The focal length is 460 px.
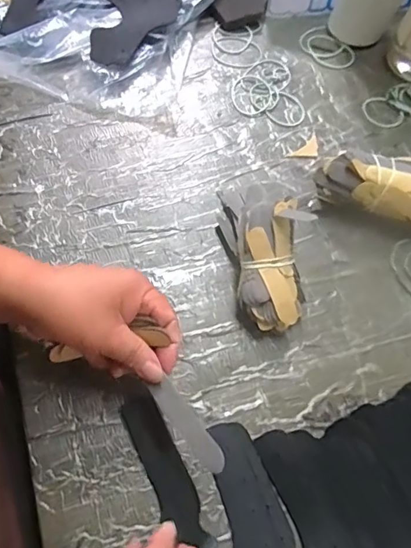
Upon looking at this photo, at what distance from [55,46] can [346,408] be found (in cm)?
45.6

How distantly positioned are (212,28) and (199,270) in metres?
0.316

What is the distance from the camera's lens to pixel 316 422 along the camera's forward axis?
39.4cm

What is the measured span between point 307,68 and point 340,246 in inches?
8.76

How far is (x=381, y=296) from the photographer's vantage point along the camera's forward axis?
1.454 ft

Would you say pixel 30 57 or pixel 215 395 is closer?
pixel 215 395

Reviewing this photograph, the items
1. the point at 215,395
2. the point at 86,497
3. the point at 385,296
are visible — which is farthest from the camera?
the point at 385,296

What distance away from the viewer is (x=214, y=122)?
0.489 meters

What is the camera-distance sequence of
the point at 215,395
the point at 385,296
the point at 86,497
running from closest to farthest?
1. the point at 86,497
2. the point at 215,395
3. the point at 385,296

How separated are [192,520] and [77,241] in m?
0.243

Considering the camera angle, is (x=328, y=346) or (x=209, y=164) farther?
(x=209, y=164)

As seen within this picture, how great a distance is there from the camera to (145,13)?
1.620ft

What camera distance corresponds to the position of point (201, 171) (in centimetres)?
46.6

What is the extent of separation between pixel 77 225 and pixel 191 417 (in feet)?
0.680

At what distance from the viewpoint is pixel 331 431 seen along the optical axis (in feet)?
1.249

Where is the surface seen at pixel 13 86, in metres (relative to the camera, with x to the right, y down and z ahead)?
(-0.220, -0.214, 0.470)

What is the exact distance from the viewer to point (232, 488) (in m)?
0.366

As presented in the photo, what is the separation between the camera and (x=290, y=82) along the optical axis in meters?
0.518

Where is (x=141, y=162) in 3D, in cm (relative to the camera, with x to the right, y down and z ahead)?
(-7.0, -11.9, 46.3)

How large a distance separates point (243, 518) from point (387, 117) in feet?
1.360

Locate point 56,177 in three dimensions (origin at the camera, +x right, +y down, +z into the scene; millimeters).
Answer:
(-155, -100, 440)

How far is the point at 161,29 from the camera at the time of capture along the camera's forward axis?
1.608 feet

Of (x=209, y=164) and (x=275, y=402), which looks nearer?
(x=275, y=402)
